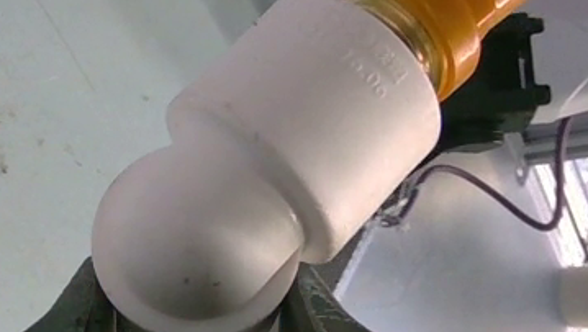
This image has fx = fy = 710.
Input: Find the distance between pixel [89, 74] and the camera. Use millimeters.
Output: Estimated at 381 mm.
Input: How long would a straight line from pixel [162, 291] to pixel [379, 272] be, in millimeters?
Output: I'd say 492 mm.
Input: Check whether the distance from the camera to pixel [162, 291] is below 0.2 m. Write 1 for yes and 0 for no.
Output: 1
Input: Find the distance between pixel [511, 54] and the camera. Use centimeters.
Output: About 47.7 cm.
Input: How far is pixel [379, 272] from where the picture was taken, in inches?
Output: Pixel [379, 272] sits about 22.9 in away.
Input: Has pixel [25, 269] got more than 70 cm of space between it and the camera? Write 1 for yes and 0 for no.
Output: 0
